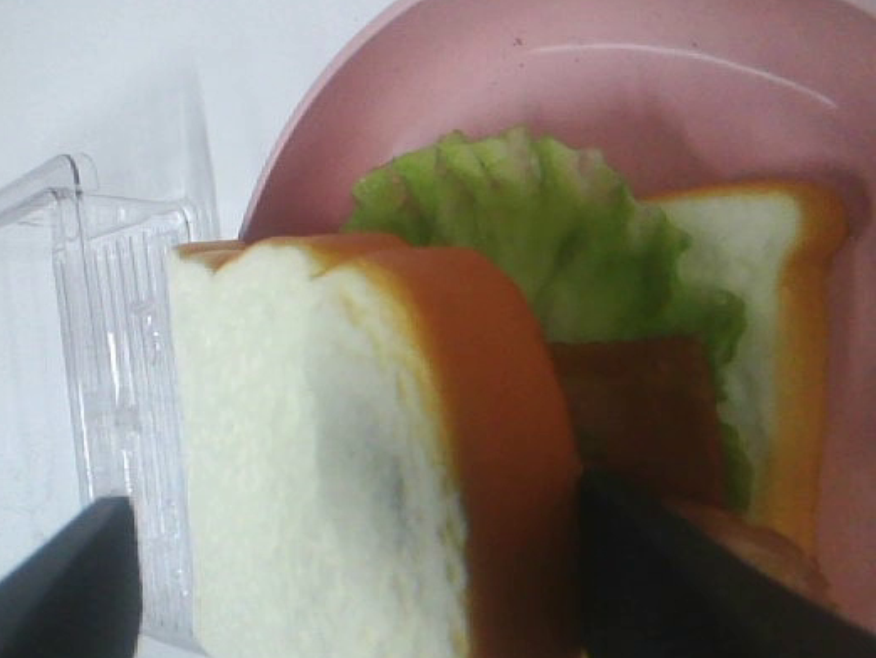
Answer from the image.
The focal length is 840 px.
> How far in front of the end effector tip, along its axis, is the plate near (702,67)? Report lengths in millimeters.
62 millimeters
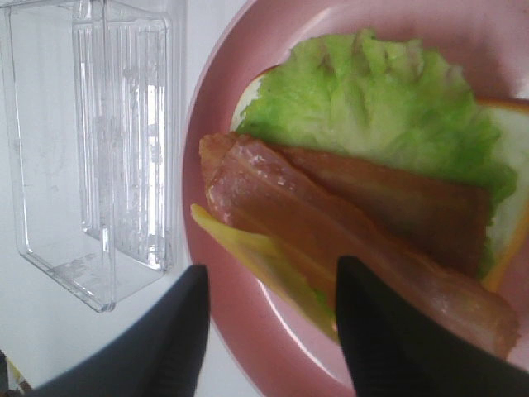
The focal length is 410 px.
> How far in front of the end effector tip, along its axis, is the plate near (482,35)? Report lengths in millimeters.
47 millimeters
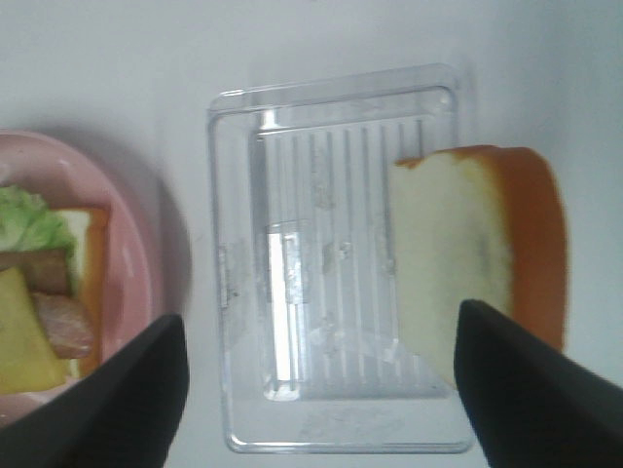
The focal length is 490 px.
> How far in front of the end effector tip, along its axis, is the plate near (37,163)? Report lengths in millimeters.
224 millimeters
